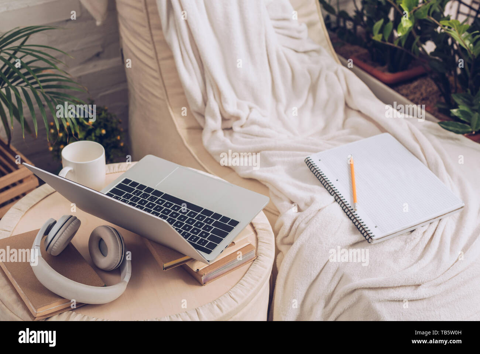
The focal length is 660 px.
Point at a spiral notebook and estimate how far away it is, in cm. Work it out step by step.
Position in the image: (384, 186)
Edges: (307, 157), (459, 211)
Span in the image = √((459 − 307)² + (211 − 157)²) = 161 px
Actual span ≈ 29.9 cm
Distance = focal length × actual span ÷ span in the image = 660 × 29.9 ÷ 161 = 122.6 cm
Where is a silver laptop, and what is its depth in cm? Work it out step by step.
Position in the image: (167, 205)
Edges: (25, 164), (250, 220)
Span in the image = √((250 − 25)² + (220 − 164)²) = 232 px
Actual span ≈ 37.2 cm
Distance = focal length × actual span ÷ span in the image = 660 × 37.2 ÷ 232 = 105.8 cm
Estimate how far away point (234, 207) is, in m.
1.071
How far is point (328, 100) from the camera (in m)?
1.510
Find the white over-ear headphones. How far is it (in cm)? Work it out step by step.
Position in the image: (99, 255)
Edges: (34, 241), (129, 279)
Span in the image = √((129 − 34)² + (279 − 241)²) = 102 px
Actual span ≈ 15.0 cm
Distance = focal length × actual span ÷ span in the image = 660 × 15.0 ÷ 102 = 97.1 cm
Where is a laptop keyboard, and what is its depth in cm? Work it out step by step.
Position in the image: (177, 214)
Edges: (115, 186), (225, 236)
Span in the image = √((225 − 115)² + (236 − 186)²) = 121 px
Actual span ≈ 19.4 cm
Distance = focal length × actual span ÷ span in the image = 660 × 19.4 ÷ 121 = 105.8 cm
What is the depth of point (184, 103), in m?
1.448
